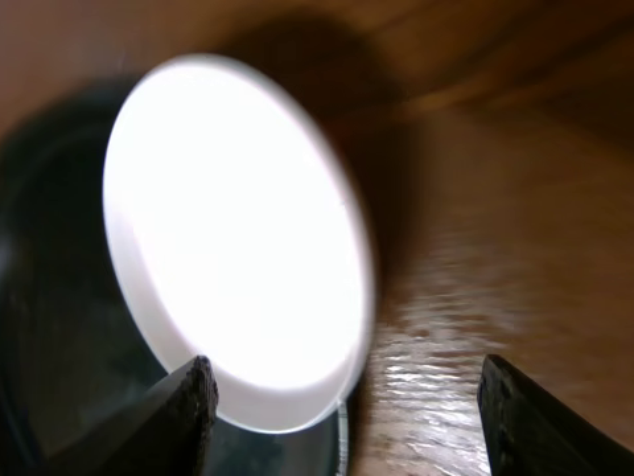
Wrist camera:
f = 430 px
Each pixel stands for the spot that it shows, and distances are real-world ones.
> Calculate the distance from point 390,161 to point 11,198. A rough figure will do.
That's roughly 30 cm.
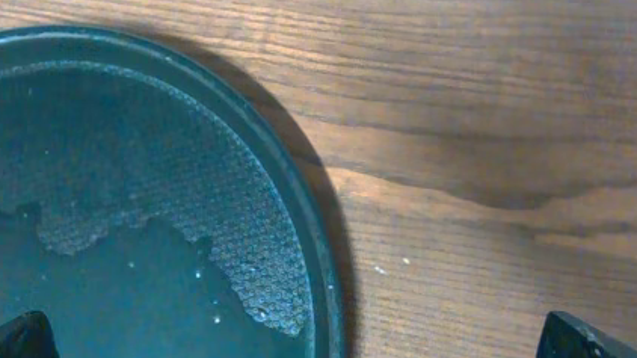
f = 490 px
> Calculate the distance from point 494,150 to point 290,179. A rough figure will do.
That's roughly 11 cm.
